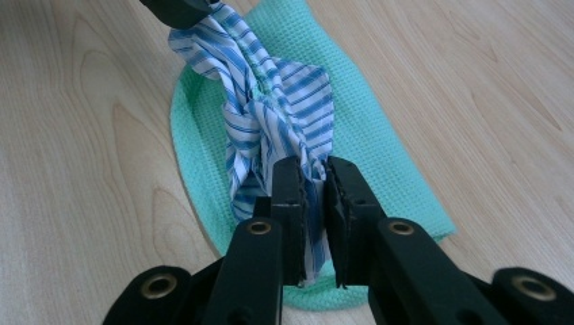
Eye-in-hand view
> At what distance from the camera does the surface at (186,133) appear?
16.1 cm
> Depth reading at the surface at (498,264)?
16.8 cm
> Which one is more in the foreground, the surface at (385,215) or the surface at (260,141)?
the surface at (385,215)
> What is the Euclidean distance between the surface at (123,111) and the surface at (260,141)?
10.0 cm
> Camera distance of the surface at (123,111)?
16.4 cm
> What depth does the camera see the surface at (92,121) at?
15.8 cm
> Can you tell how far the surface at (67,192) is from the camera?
14.1 cm
